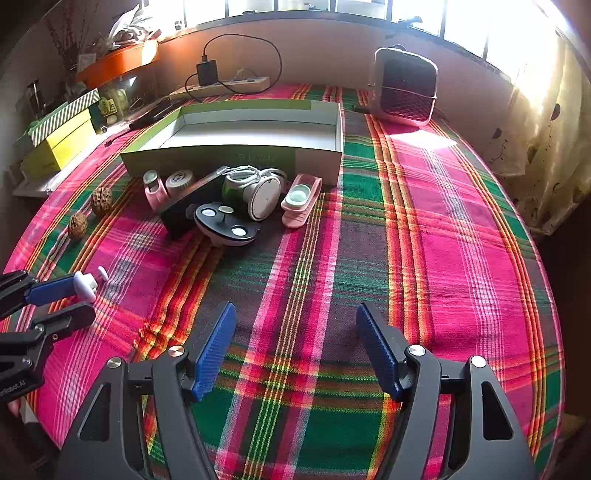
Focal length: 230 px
- Work out how much farther point (174, 76) lies from the camera than point (231, 346) does.
- Relative to the camera, point (174, 76) is deeper than point (231, 346) by 36.9 cm.
- Point (379, 307) is how far from the camera?
- In camera coordinates, point (379, 307) has a depth of 12.7 cm.
- Which one is closer up, point (397, 117) or point (173, 303)?
- Between point (397, 117) and point (173, 303), the one closer to the camera is point (173, 303).
- camera to point (473, 286) distance pls
- The distance between the lens and point (473, 286) is 13.2 cm.
- Find the real distance, not the image one, between point (174, 76) and point (173, 303).
- The segment joining point (174, 76) and point (173, 303) has a length of 73.1 cm.
- Tell me the distance from the viewpoint to point (249, 254).
- Point (249, 254) is at a depth of 15.1 cm.
